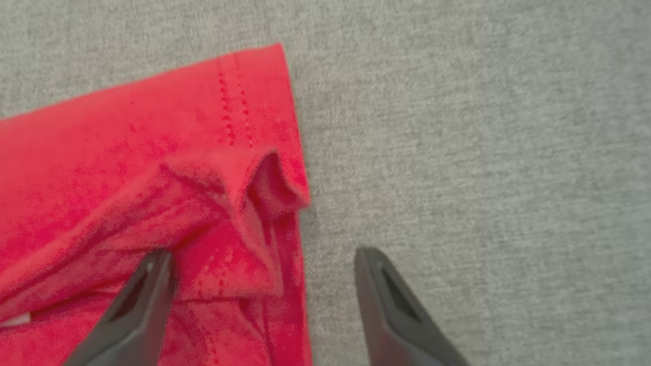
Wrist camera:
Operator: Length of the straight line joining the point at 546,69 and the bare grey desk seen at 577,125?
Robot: 18 mm.
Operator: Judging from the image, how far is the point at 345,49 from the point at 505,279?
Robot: 78 mm.
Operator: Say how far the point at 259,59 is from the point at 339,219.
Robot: 48 mm.
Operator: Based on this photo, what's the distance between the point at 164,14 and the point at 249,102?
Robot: 56 mm.
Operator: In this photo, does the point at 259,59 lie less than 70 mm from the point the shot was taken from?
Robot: No.
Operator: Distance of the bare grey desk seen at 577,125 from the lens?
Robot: 133 mm.
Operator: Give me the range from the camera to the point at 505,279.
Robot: 119 mm.
